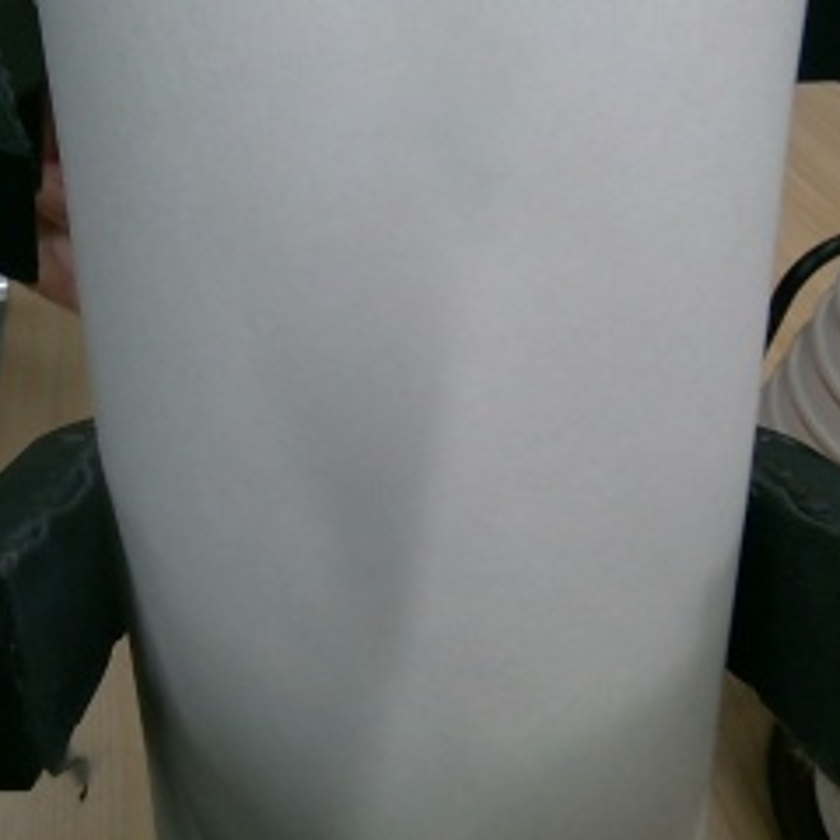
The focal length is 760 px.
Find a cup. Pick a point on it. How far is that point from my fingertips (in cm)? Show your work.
Where the fingertips would meet: pixel (405, 463), depth ≈ 11.2 cm
Cup: pixel (418, 421), depth ≈ 5.7 cm
Ahead = object depth − fingertip depth = 5.7 − 11.2 = -5.5 cm
Right of the fingertips ≈ -0.3 cm
Down from the fingertips ≈ -0.6 cm
Straight-line distance = √(ahead² + right² + down²) = √((-5.5)² + (-0.3)² + (-0.6)²) = 5.5 cm
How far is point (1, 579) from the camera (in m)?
0.064
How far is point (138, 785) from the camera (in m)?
0.251
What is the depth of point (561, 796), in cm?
7.2
